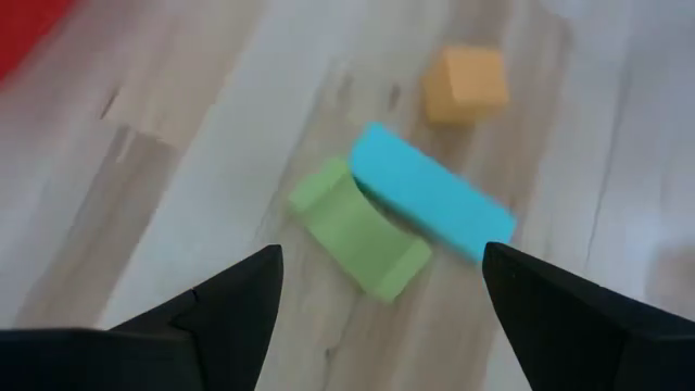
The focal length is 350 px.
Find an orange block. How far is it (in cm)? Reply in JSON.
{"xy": [466, 85], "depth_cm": 16.8}
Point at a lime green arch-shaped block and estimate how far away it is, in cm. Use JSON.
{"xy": [358, 229], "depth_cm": 16.5}
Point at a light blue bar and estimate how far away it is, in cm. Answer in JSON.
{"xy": [434, 201], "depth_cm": 17.0}
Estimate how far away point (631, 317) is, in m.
0.061
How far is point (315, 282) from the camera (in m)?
0.167
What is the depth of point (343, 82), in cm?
18.6
